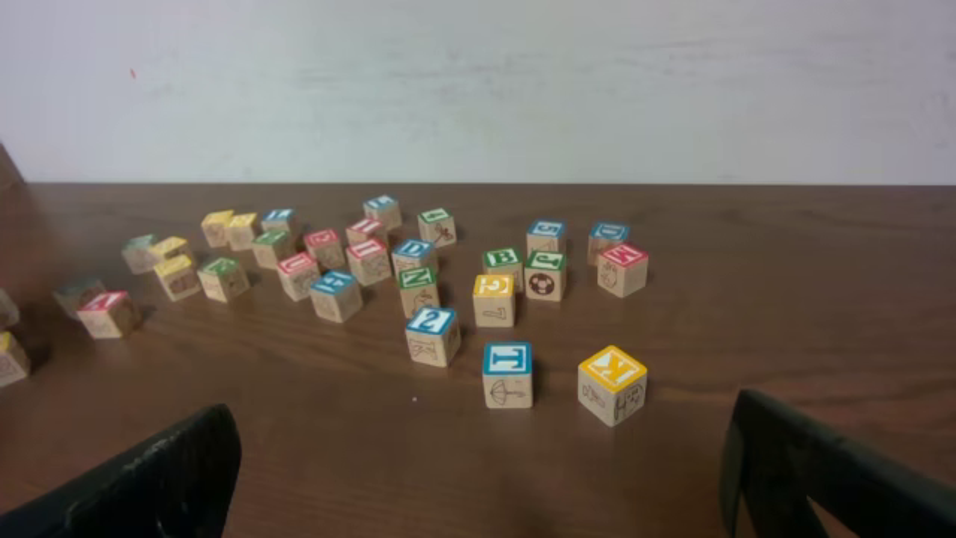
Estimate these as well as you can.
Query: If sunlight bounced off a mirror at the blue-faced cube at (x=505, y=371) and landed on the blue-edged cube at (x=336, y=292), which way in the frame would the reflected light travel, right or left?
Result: left
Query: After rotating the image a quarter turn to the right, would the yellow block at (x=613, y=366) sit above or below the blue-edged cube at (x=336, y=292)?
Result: below
